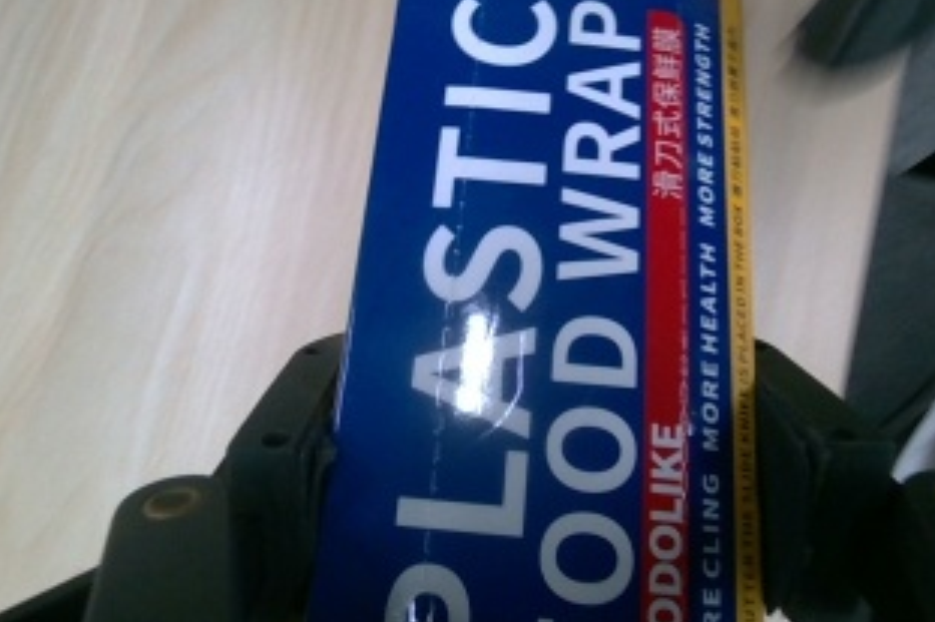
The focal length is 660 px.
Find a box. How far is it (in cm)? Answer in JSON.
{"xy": [539, 563], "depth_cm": 8.1}
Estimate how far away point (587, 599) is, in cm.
7.9
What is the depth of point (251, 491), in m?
0.074
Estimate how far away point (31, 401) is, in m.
0.194
